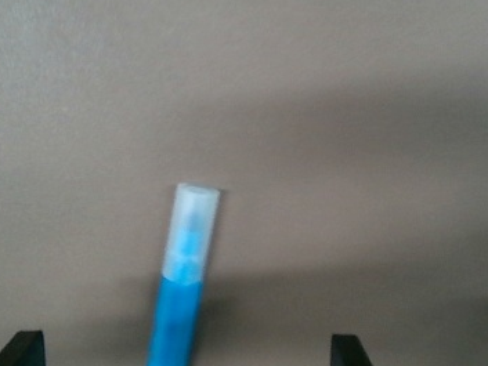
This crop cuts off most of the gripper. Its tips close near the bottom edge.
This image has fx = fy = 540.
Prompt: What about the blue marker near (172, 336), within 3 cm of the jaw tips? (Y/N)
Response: N

